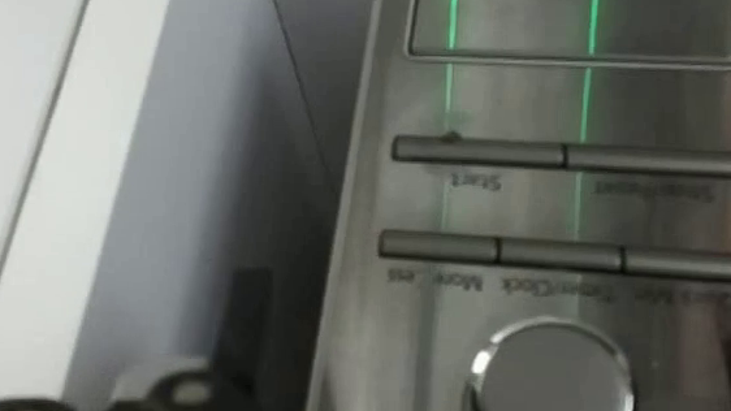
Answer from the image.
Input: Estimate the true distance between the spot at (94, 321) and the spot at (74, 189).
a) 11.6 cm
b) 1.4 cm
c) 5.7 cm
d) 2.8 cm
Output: d
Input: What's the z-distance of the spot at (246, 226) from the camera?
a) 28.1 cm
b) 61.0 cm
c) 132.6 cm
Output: a
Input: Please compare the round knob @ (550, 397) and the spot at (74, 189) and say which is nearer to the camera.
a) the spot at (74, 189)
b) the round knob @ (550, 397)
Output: b
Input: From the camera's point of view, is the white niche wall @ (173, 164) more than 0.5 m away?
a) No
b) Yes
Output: a
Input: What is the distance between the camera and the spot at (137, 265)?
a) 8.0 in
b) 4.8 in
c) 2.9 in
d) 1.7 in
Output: a
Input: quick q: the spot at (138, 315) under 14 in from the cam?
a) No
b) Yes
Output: b
